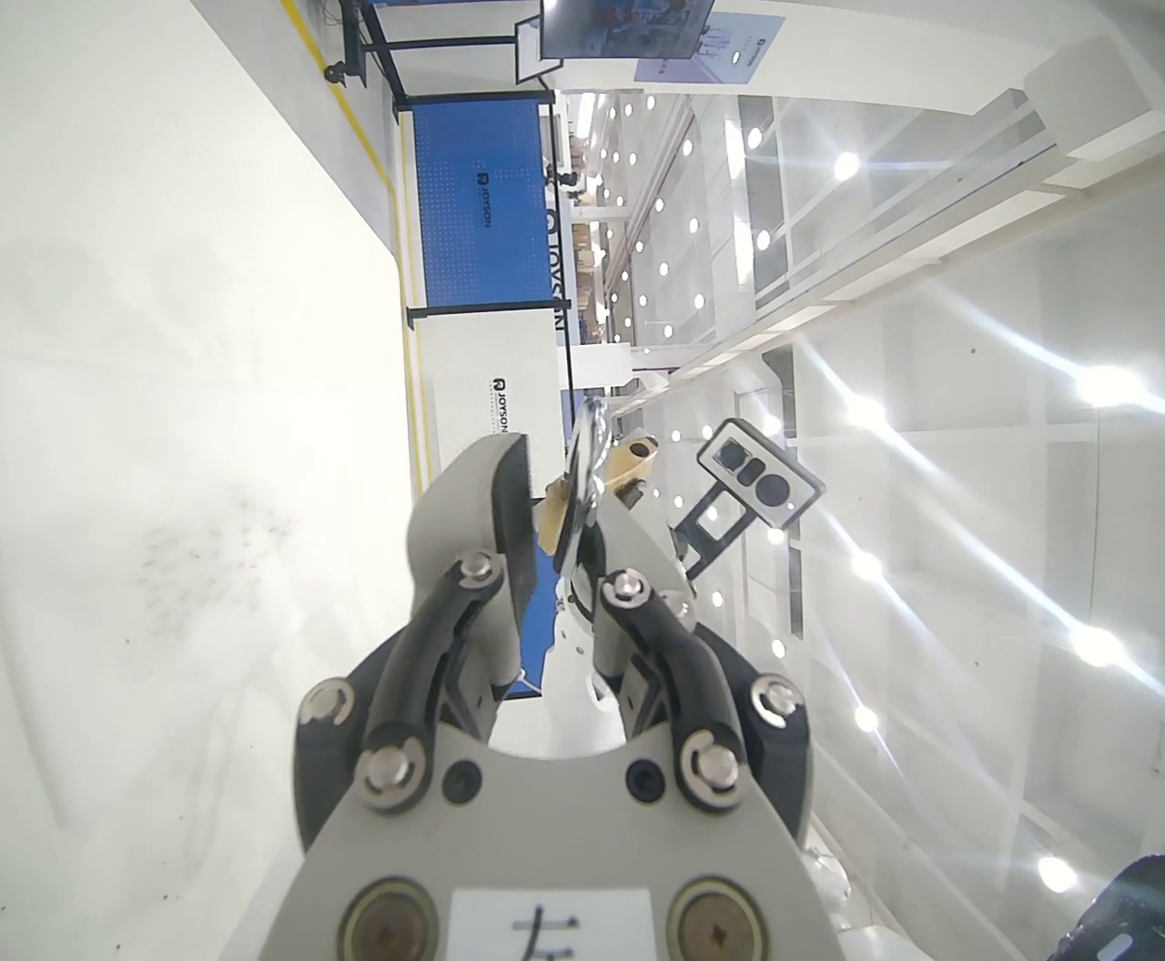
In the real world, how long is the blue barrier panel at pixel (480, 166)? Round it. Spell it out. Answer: one hundred thirty-five centimetres
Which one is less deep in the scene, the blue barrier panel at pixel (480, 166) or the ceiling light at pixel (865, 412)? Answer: the blue barrier panel
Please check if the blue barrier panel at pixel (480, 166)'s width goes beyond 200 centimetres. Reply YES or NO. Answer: NO
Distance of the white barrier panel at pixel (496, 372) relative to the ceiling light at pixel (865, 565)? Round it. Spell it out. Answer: five hundred seventy-six centimetres
